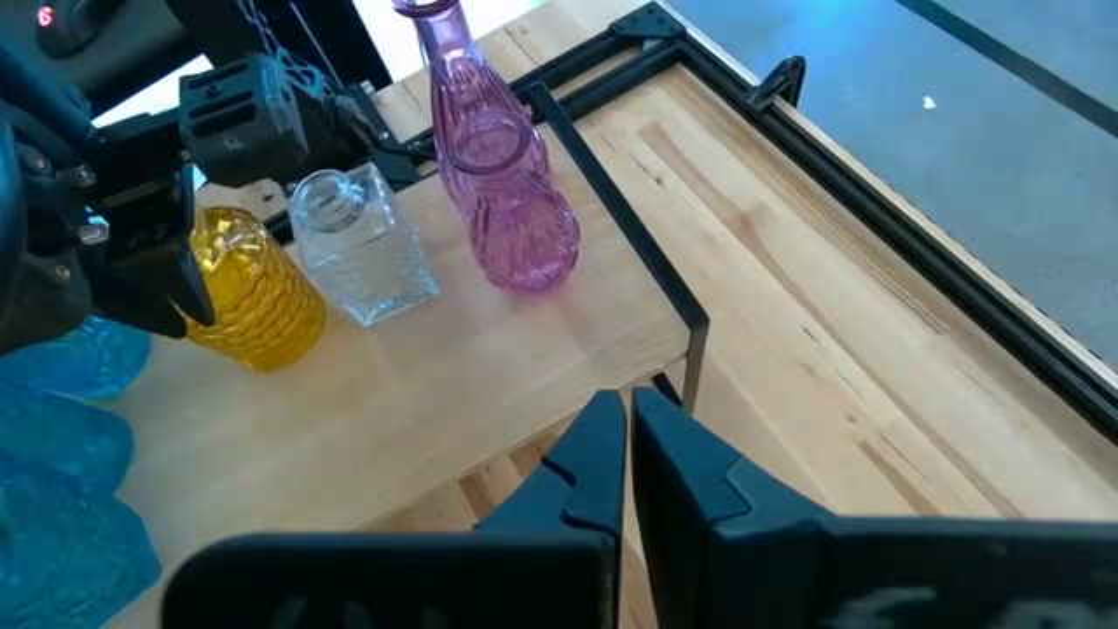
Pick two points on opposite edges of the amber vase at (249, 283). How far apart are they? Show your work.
Actual size ≈ 6.7 cm
Edge pixels: (187, 337), (285, 253)
Size in the image = √((285 - 187)² + (337 - 253)²) = 129 px
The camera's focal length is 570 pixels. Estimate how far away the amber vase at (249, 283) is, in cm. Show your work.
Distance from the camera = focal length × actual size / size in the image = 570 × 6.7 / 129 = 29.6 cm
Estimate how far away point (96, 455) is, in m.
0.307
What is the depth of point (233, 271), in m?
0.287
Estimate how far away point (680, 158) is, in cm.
55.3
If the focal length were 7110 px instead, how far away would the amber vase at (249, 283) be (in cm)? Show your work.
Distance from the camera = focal length × actual size / size in the image = 7110 × 6.7 / 129 = 369.3 cm
